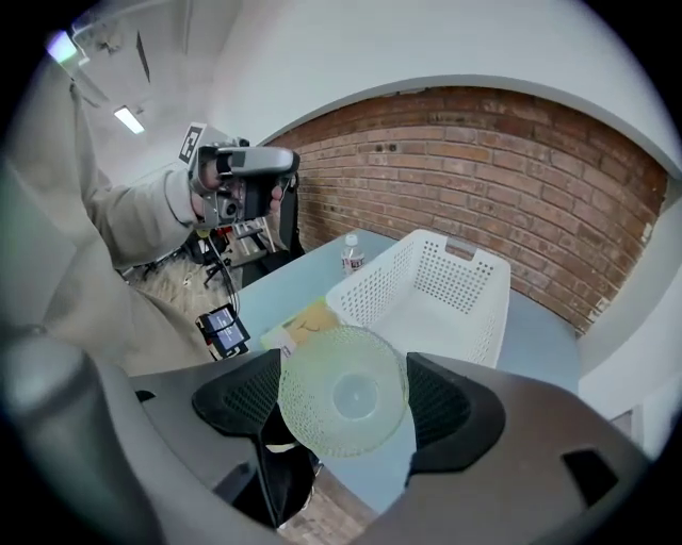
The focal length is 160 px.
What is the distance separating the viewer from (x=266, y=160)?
0.149 metres

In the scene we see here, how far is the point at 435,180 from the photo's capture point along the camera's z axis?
1.747ft

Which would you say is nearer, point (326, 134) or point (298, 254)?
point (326, 134)

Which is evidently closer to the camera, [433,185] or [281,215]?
[433,185]

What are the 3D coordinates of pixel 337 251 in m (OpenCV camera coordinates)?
(-0.013, -0.110, 0.785)

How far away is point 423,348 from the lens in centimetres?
36.8

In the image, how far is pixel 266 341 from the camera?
39.7 cm

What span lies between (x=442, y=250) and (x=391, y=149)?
0.531m

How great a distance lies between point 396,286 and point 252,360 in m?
0.433

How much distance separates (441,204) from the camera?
1.849 ft

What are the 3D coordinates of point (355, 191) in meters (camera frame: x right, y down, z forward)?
(0.089, -0.481, 0.865)

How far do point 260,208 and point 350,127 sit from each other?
2.654 feet

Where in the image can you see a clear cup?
(343, 390)

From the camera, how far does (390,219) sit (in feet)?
2.601

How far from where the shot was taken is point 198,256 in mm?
1638

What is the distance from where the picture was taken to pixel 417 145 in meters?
0.505

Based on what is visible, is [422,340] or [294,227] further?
[294,227]

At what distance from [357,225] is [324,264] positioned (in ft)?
1.403
